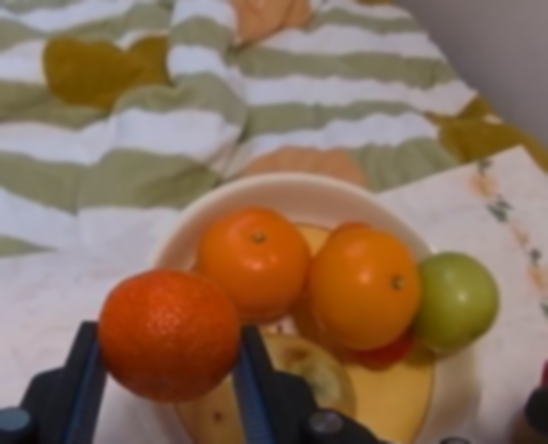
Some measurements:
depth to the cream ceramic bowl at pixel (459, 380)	0.24 metres.
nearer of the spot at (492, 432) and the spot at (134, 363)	The spot at (134, 363).
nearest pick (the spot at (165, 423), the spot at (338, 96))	The spot at (165, 423).
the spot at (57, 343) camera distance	0.21 metres.
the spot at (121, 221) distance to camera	0.41 metres.
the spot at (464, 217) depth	0.36 metres.
